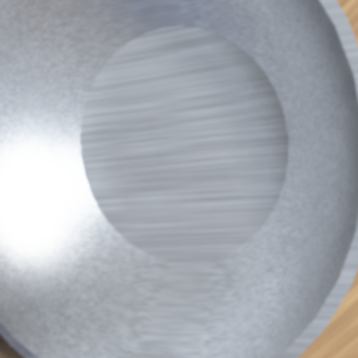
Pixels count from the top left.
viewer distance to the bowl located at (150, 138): 18.9 cm
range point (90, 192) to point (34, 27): 5.4 cm
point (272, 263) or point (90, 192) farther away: point (90, 192)
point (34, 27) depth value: 18.7 cm
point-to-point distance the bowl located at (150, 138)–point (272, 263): 5.4 cm
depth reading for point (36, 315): 18.6 cm
